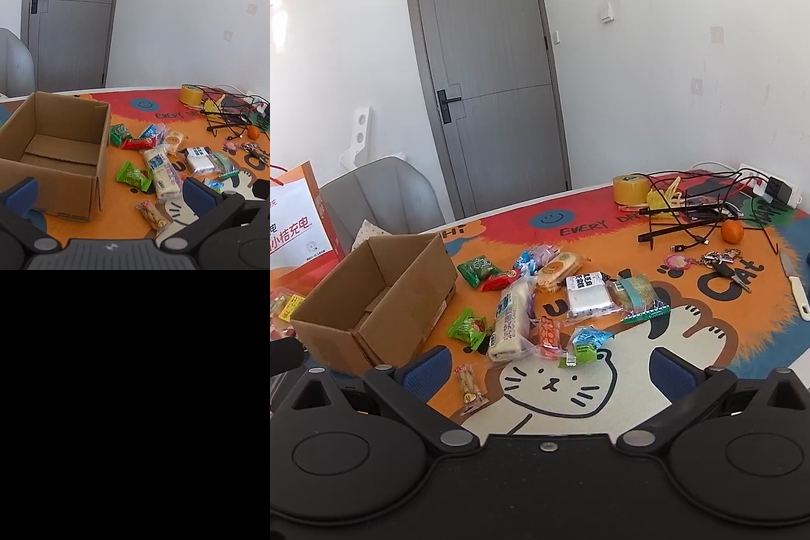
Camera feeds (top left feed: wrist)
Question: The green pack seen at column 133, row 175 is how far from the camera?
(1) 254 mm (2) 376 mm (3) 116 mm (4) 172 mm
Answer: 2

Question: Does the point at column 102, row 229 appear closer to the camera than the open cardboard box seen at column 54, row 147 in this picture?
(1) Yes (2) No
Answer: 1

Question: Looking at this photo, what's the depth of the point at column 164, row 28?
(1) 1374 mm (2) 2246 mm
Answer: 1

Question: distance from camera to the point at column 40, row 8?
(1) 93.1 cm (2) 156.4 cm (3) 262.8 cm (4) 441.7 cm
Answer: 2

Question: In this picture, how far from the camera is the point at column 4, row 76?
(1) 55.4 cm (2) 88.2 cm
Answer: 2

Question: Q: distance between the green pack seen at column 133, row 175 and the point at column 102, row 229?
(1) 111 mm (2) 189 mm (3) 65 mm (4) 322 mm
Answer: 1

